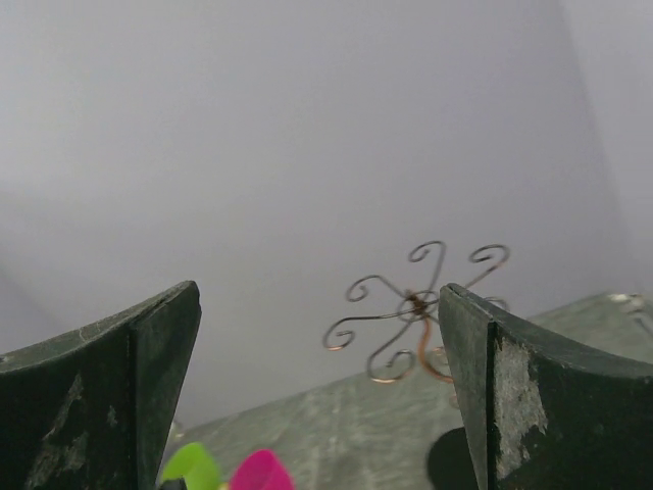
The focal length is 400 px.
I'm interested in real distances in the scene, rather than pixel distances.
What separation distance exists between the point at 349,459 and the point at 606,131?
71.6 centimetres

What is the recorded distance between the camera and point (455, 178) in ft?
2.333

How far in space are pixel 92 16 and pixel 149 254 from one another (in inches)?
17.43

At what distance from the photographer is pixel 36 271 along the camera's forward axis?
0.895 m

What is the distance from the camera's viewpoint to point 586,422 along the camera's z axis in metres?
0.062

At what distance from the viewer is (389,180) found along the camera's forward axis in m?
0.726

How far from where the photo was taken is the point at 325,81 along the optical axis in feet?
2.154

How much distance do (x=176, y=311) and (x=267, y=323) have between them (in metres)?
0.802

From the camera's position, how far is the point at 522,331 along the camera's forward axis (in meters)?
0.094

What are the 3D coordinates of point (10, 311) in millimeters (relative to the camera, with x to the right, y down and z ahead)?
(-721, 155, 884)

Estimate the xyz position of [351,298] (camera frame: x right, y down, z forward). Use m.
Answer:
(0.037, 0.120, 0.853)

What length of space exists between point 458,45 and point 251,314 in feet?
2.179

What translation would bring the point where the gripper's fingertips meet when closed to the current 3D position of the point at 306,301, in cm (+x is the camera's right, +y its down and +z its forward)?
(-5.7, 11.2, 72.0)

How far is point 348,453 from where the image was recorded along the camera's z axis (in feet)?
2.527

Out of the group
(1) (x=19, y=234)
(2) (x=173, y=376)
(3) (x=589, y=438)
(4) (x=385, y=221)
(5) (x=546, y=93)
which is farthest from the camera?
(1) (x=19, y=234)

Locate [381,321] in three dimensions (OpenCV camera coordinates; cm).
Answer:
(10.2, 17.2, 87.5)

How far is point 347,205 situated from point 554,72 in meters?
0.396

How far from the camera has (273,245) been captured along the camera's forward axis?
0.812m

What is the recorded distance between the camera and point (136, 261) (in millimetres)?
861

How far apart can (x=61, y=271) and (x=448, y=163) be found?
856 millimetres

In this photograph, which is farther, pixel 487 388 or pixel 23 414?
pixel 487 388

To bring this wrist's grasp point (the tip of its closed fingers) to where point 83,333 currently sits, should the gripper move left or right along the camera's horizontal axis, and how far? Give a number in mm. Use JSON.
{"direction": "left", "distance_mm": 58}

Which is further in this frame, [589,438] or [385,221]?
[385,221]

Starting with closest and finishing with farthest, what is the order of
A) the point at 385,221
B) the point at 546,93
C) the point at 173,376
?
the point at 173,376 < the point at 546,93 < the point at 385,221

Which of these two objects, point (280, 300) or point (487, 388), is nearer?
point (487, 388)

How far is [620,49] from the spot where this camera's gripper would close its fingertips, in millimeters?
531

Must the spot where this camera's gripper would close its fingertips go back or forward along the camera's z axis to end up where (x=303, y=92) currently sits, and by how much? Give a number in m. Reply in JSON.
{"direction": "forward", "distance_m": 0.519}
